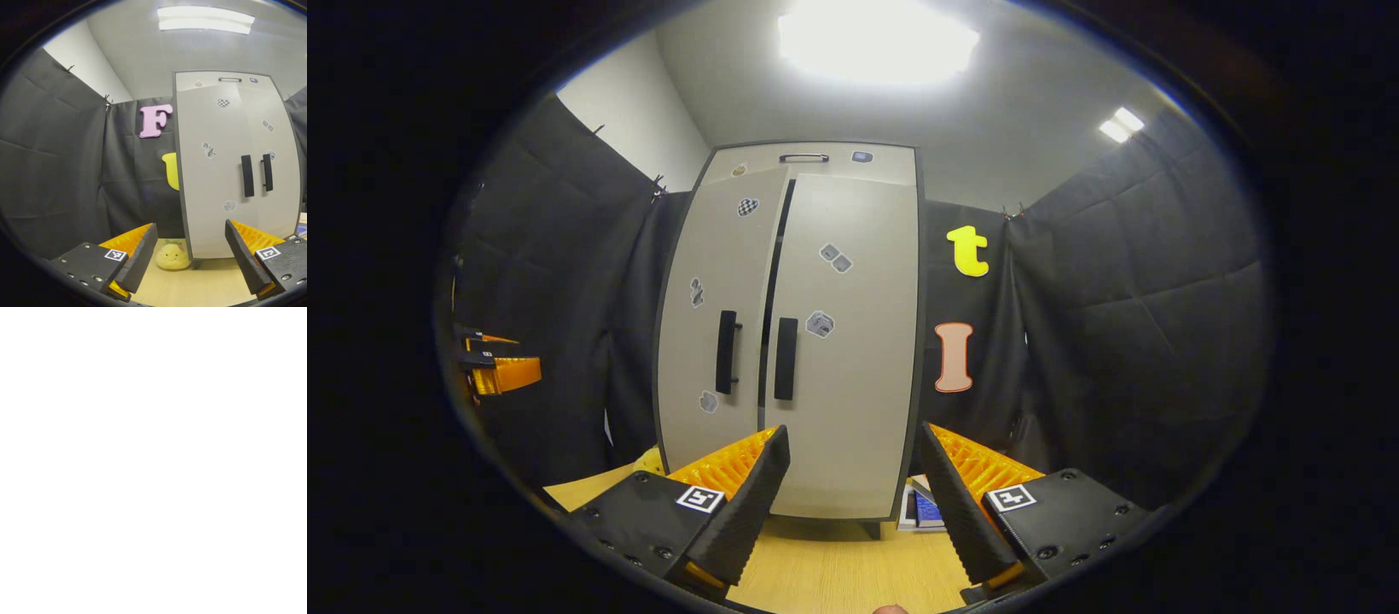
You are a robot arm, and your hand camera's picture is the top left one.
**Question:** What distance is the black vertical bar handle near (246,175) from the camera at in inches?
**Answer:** That's 15.3 inches.

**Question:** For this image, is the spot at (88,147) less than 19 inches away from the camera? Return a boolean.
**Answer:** false

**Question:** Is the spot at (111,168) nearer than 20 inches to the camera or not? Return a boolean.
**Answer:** false

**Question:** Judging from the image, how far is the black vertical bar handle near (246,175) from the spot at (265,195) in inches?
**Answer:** Best guess: 5.9 inches.

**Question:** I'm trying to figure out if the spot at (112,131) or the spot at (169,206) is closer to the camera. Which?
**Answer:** The spot at (169,206).

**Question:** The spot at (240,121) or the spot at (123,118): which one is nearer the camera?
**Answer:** Should be the spot at (240,121).

